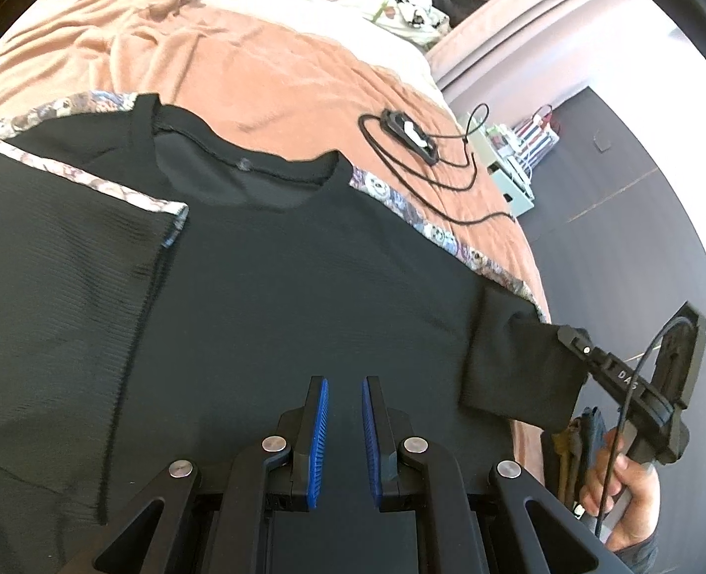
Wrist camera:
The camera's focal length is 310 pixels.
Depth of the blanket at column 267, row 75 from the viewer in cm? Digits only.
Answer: 28.8
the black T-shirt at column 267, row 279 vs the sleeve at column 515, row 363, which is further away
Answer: sleeve
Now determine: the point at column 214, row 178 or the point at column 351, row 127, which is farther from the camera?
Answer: point at column 351, row 127
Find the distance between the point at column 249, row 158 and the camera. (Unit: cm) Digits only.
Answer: 23.3
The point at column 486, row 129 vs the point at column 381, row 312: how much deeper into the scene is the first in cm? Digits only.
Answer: 101.7
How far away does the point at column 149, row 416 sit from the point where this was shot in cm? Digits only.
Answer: 12.4
